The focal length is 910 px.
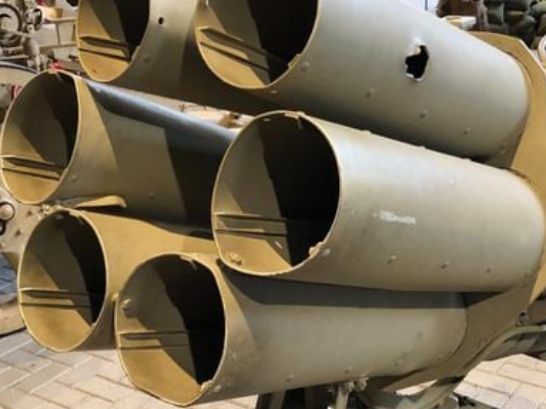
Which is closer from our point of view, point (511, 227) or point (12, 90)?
point (511, 227)

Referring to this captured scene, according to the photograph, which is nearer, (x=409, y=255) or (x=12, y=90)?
(x=409, y=255)

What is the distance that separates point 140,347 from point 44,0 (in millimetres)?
4293

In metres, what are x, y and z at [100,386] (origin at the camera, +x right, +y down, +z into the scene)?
(-0.74, 0.79, 4.03)

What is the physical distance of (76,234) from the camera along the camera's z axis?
1950 millimetres

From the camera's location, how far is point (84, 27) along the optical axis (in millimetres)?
1844

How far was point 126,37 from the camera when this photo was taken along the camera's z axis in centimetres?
188

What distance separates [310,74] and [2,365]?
309cm

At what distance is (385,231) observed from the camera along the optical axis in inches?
63.7

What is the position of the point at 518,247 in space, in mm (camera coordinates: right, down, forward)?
(543, 95, 2001)

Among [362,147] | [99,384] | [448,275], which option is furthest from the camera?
[99,384]

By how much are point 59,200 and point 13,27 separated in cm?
302

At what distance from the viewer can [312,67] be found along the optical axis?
1568 millimetres

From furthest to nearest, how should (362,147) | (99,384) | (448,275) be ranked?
(99,384), (448,275), (362,147)

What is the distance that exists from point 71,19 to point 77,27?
355cm

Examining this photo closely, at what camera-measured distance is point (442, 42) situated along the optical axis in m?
1.85

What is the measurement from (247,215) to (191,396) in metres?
0.35

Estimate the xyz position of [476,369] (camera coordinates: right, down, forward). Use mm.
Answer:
(910, 738, 4058)

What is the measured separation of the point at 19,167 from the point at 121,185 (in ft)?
0.77

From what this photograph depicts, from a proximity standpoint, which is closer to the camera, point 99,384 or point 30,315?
point 30,315

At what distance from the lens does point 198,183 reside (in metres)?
2.03

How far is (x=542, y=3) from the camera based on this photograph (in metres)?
11.0

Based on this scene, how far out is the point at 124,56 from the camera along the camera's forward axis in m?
1.85
